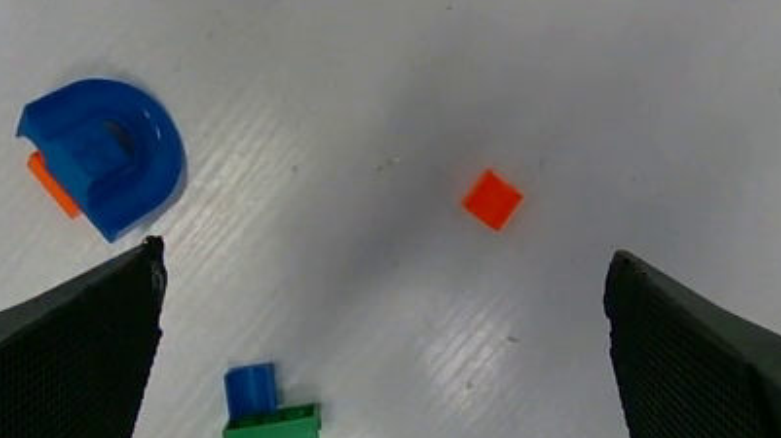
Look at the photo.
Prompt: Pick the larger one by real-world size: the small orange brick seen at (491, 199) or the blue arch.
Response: the blue arch

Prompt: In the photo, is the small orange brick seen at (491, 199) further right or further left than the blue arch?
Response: right

